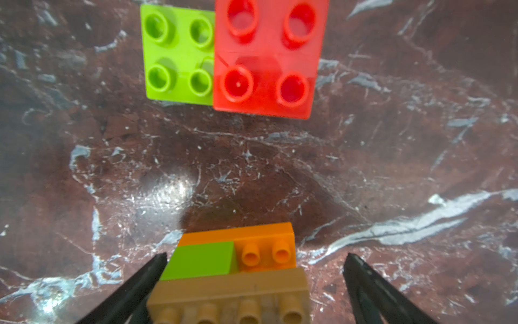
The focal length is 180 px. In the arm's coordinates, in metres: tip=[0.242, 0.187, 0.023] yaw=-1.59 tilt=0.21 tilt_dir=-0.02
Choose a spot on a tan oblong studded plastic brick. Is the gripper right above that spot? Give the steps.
Tan oblong studded plastic brick: pixel (265, 297)
Going straight down, the gripper lands at: (255, 263)
Gap right in the picture: about 0.004 m
Gap up in the picture: about 0.008 m (measured in the arm's xy plane; from this camera angle, the point appears below the landing spot)
Picture right, in the arm's axes = (cos(yaw), sin(yaw)) = (cos(-1.59), sin(-1.59)) = (-0.019, -1.000)
Picture up, in the arm's axes = (-sin(yaw), cos(yaw)) = (1.000, -0.019)
Move = gap right * picture right + gap up * picture up = 0.004 * (-0.019, -1.000) + 0.008 * (1.000, -0.019) = (0.008, -0.004) m
Goal = tip + move = (0.242, 0.187) + (0.008, -0.004) = (0.250, 0.183) m
Length of the move = sqrt(0.008^2 + (-0.004)^2) = 0.009 m
Lined up (within 0.02 m)? 0.009 < 0.02, so yes
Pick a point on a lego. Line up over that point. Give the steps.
Lego: pixel (268, 33)
Going straight down, the gripper lands at: (255, 263)
Gap right in the picture: about 0.003 m
Gap up in the picture: about 0.092 m
Picture right, in the arm's axes = (cos(yaw), sin(yaw)) = (cos(-1.59), sin(-1.59)) = (-0.019, -1.000)
Picture up, in the arm's axes = (-sin(yaw), cos(yaw)) = (1.000, -0.019)
Move = gap right * picture right + gap up * picture up = 0.003 * (-0.019, -1.000) + 0.092 * (1.000, -0.019) = (0.092, -0.005) m
Goal = tip + move = (0.242, 0.187) + (0.092, -0.005) = (0.334, 0.182) m
Length of the move = sqrt(0.092^2 + (-0.005)^2) = 0.092 m
Lined up before moving (within 0.02 m)? 0.092 >= 0.02, so no
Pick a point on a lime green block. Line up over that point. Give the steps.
Lime green block: pixel (177, 29)
Going straight down, the gripper lands at: (255, 263)
Gap right in the picture: about -0.030 m
Gap up in the picture: about 0.099 m
Picture right, in the arm's axes = (cos(yaw), sin(yaw)) = (cos(-1.59), sin(-1.59)) = (-0.019, -1.000)
Picture up, in the arm's axes = (-sin(yaw), cos(yaw)) = (1.000, -0.019)
Move = gap right * picture right + gap up * picture up = -0.030 * (-0.019, -1.000) + 0.099 * (1.000, -0.019) = (0.100, 0.028) m
Goal = tip + move = (0.242, 0.187) + (0.100, 0.028) = (0.342, 0.215) m
Length of the move = sqrt(0.100^2 + 0.028^2) = 0.104 m
Lined up before moving (within 0.02 m)? 0.104 >= 0.02, so no
